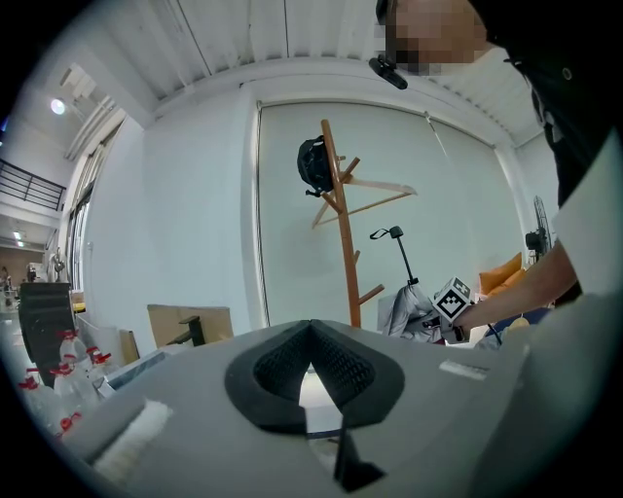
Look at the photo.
Which object has the greater depth, the coat rack located at column 344, row 233 or the spot at pixel column 311, row 126?
Answer:
The spot at pixel column 311, row 126.
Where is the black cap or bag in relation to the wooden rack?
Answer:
It is hanging on the upper part of the wooden rack.
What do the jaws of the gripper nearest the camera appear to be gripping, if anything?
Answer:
Nothing clearly visible
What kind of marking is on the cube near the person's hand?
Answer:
Black and white square marker pattern
what is distance of the spot at pixel column 325, row 289 to the camera
Answer:
32.4 inches.
Tell me if the umbrella located at column 414, row 309 is beyond 30 inches from the camera. (Y/N)
Answer:
N.
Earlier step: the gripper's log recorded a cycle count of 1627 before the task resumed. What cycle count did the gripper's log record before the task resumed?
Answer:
1627 cycles
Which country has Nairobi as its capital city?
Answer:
Kenya
